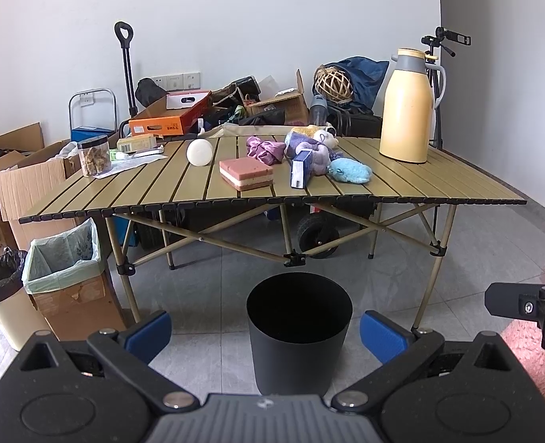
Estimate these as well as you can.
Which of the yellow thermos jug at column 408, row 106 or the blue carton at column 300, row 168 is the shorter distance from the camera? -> It's the blue carton.
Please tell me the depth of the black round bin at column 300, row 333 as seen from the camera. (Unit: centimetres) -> 76.0 centimetres or so.
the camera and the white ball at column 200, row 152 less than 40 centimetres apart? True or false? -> false
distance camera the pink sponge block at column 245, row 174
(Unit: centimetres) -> Estimated at 52.5 centimetres.
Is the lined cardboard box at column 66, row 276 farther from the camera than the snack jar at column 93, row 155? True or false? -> false
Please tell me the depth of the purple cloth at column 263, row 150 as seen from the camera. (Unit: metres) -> Estimated at 0.666 metres.
